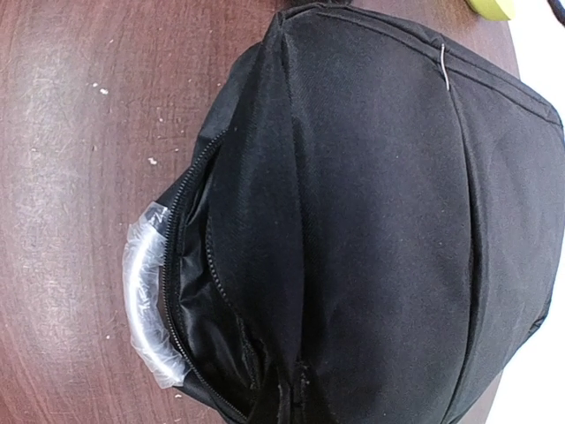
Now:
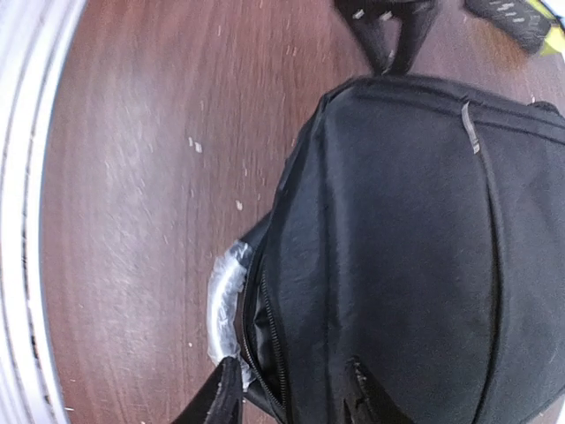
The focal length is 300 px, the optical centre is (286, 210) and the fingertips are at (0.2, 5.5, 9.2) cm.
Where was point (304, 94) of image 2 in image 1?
[234, 28]
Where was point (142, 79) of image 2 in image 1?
[43, 13]
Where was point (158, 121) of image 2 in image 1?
[57, 61]
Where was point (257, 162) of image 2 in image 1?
[175, 108]
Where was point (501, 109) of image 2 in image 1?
[467, 61]
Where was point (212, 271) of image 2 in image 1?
[125, 243]
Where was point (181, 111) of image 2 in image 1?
[86, 48]
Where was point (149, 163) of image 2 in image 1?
[45, 114]
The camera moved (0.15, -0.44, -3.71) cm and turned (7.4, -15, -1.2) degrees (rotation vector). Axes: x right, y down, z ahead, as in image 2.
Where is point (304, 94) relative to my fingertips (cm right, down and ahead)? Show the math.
Match in image 1: (234, 28)
Lens distortion: too large to triangulate
Depth by eye ≈ 22.0 cm
Right of the camera ≈ 1.3 cm
Down from the camera ≈ -9.0 cm
From the fingertips = (right, down, depth) - fingertips = (1.3, -9.0, 22.0) - (0.2, 5.5, 9.2) = (1.1, -14.5, 12.8) cm
Would closing now pinch that exact spot? no
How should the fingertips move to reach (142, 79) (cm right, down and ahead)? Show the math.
Match in image 1: (43, 13)
Lens distortion: too large to triangulate
Depth by eye ≈ 19.6 cm
Right of the camera ≈ -11.0 cm
Down from the camera ≈ -9.9 cm
From the fingertips = (right, down, depth) - fingertips = (-11.0, -9.9, 19.6) - (0.2, 5.5, 9.2) = (-11.2, -15.4, 10.4) cm
Would closing now pinch that exact spot? no
